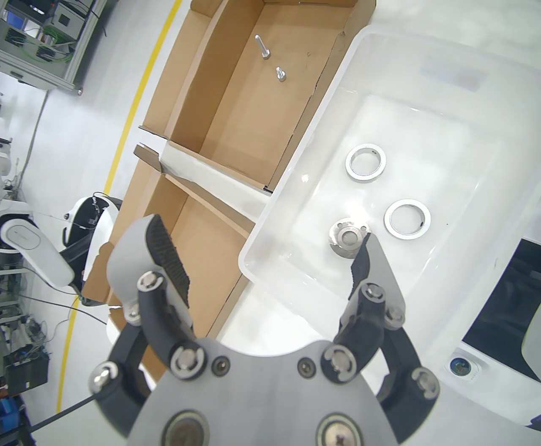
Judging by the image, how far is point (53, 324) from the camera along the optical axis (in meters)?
2.185

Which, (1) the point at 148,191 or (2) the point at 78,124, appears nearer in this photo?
(1) the point at 148,191

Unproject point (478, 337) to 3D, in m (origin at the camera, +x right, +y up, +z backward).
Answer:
(0.247, -0.128, -0.208)

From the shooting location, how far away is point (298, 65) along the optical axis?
12.52 inches

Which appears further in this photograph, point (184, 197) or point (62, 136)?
point (62, 136)

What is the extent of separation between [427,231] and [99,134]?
2569mm

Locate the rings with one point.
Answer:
[366, 162]

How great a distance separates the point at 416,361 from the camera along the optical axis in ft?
0.223

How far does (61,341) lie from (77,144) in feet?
7.331

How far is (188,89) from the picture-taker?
332mm

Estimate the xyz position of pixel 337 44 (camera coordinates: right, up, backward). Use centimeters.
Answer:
(9.0, 22.1, -23.4)

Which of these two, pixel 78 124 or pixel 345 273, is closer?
pixel 345 273

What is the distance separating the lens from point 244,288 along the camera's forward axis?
12.91 inches

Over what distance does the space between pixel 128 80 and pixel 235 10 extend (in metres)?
2.038

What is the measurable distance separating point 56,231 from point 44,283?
73.5cm

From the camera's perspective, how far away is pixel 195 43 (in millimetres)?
466

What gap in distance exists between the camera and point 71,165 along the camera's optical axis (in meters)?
2.061

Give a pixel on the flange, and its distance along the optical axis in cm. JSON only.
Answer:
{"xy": [348, 241], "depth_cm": 25.9}

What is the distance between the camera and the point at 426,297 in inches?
9.18
